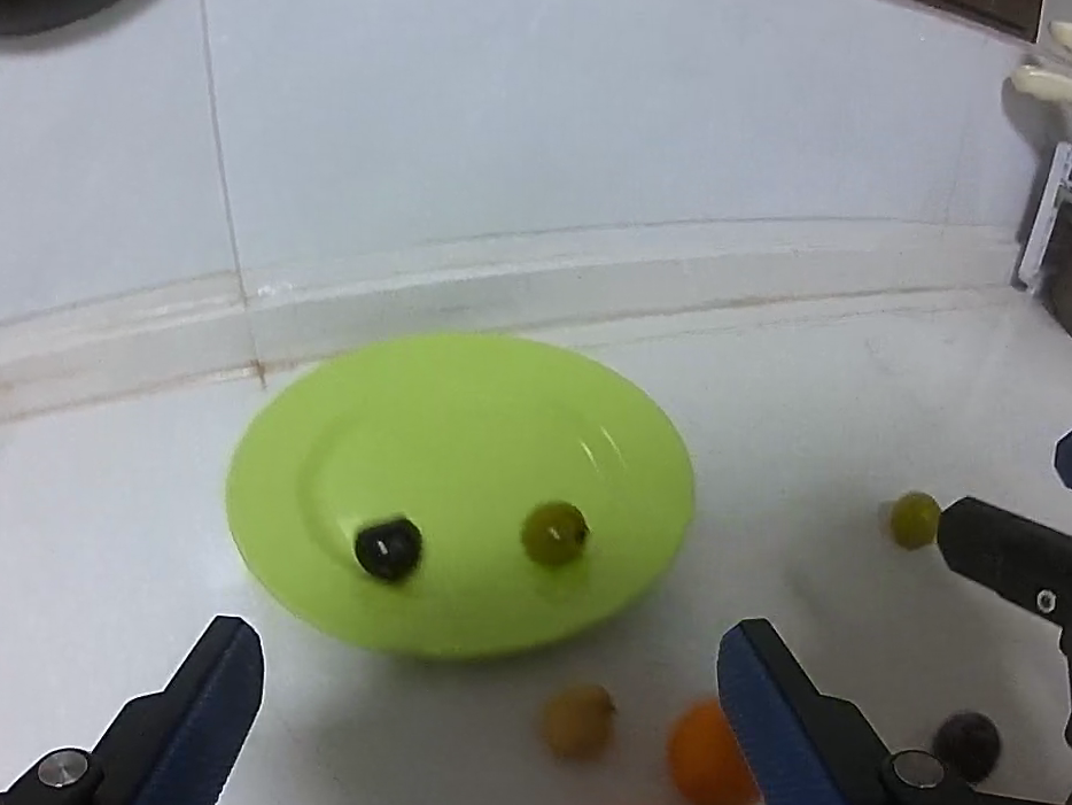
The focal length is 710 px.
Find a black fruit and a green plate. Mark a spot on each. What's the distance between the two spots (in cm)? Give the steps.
Black fruit: pixel (386, 546), depth: about 28.0 cm
Green plate: pixel (476, 422), depth: about 37.5 cm
Gap in the image plane: about 6.3 cm
Depth gap = 37.5 - 28.0 = 9.5 cm
Straight-line distance = sqrt(gap in the image plane^2 + depth gap^2) = sqrt(6.3^2 + 9.5^2) = 11.4 cm
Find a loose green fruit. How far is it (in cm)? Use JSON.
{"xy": [913, 520], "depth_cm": 30.1}
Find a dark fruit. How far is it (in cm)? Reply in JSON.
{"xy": [966, 741], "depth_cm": 20.4}
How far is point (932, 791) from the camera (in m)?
0.064
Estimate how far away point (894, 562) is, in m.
0.304
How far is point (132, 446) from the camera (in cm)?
36.8
